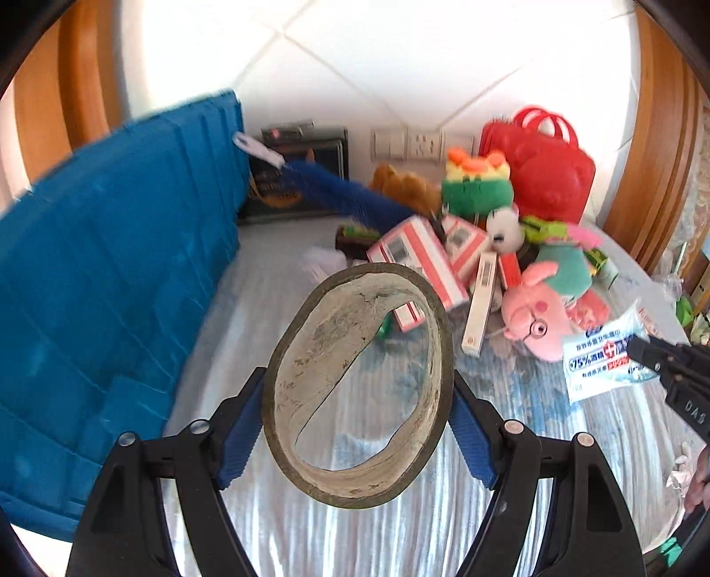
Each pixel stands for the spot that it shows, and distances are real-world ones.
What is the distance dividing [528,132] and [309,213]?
1.695ft

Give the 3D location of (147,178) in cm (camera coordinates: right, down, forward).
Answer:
(-18.6, -11.0, 17.5)

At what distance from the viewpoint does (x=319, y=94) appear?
0.47 m

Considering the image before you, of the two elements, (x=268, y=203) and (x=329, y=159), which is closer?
(x=329, y=159)

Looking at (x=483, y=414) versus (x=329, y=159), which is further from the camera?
(x=329, y=159)

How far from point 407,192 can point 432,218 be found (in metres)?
0.06

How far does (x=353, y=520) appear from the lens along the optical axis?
0.662 feet

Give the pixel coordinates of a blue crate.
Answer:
(111,266)

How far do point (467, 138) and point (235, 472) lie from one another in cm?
72.4

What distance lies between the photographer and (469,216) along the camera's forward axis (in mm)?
396

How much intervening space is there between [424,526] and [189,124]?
1.607 feet

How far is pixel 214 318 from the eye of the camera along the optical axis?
0.38 meters

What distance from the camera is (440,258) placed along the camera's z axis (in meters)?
0.30

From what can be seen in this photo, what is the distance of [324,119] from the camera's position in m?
0.51

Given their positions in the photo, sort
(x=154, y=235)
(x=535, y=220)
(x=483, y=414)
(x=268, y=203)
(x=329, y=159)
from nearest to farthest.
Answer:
(x=483, y=414)
(x=154, y=235)
(x=535, y=220)
(x=329, y=159)
(x=268, y=203)

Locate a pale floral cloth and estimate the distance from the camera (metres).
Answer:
[355, 524], 0.199 metres

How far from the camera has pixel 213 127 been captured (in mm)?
267

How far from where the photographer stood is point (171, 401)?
0.27 meters

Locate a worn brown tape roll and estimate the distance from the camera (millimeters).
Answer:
(311, 355), 123 millimeters

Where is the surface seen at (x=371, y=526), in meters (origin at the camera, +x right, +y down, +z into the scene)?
(0.017, 0.219, 0.197)
